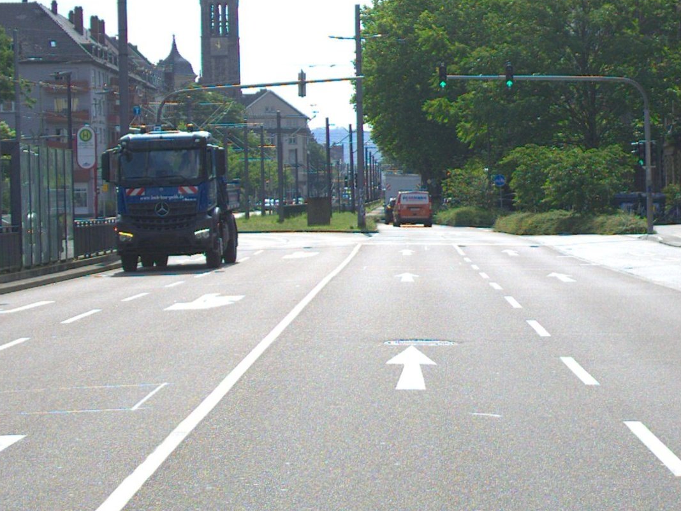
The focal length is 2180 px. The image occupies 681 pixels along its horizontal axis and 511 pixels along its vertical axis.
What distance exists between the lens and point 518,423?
15674 millimetres

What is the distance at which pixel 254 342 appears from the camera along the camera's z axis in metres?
24.1

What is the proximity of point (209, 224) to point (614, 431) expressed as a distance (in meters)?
39.2

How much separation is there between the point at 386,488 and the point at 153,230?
42.2m

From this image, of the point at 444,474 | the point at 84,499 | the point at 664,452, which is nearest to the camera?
the point at 84,499

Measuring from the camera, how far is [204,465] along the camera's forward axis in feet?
42.7

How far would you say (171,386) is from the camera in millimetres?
18579

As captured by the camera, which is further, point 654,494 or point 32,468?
point 32,468

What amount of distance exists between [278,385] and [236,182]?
3594cm

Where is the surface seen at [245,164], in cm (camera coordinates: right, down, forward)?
(-234, -224, 5408)

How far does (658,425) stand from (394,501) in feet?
13.7

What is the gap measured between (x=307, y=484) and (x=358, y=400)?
501cm

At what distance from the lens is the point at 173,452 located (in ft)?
45.4

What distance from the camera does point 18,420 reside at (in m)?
16.5

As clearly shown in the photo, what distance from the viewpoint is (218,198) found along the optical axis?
53782mm

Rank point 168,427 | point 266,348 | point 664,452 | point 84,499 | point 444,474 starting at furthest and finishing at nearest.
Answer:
point 266,348 > point 168,427 > point 664,452 > point 444,474 > point 84,499

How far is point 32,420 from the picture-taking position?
53.7ft

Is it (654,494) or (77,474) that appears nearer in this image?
(654,494)

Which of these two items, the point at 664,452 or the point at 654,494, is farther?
the point at 664,452

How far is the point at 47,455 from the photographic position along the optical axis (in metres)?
14.0

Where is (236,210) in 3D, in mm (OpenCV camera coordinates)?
(-2573, -1116, 54065)

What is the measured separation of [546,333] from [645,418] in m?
9.44

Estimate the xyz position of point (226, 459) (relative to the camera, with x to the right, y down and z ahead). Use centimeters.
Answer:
(-69, 123, 1330)
